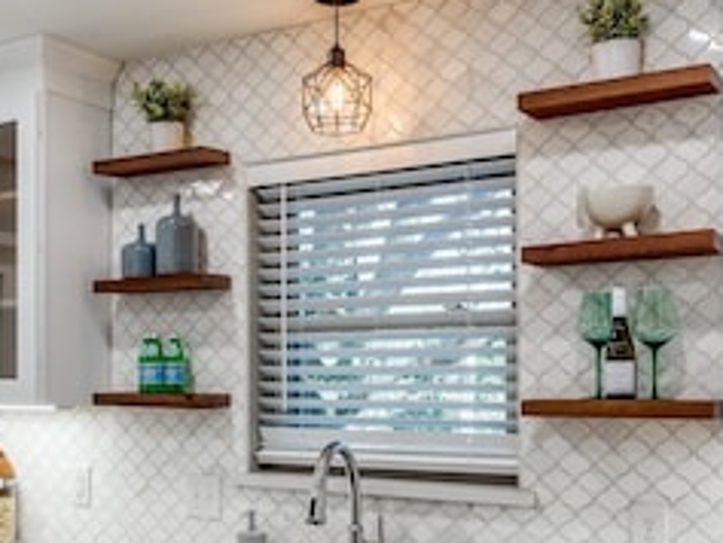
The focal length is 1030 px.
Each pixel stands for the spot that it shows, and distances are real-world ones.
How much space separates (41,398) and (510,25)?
5.54 ft

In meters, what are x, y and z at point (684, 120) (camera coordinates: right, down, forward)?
(0.73, -0.34, 2.52)

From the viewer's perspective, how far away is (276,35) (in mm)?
3096

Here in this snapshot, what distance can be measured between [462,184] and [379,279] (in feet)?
1.15

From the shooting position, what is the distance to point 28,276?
305cm

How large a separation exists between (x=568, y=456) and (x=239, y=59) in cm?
152

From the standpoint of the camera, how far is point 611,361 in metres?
2.43

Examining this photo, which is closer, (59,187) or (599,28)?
(599,28)

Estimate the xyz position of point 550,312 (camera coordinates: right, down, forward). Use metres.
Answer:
(0.46, 0.11, 2.63)

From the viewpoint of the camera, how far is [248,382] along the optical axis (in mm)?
3043

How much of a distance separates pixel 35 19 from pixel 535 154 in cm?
145

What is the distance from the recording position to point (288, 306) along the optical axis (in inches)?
122

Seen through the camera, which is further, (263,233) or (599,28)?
(263,233)

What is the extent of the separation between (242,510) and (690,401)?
4.34 ft

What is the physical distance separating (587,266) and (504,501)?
62 centimetres

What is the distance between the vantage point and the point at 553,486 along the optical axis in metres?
2.58

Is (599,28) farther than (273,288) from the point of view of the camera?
No

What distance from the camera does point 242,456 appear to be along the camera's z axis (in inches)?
119

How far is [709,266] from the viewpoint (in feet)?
8.12

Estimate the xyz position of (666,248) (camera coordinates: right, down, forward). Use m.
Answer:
(0.65, -0.04, 2.33)

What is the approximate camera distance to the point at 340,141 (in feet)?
9.73
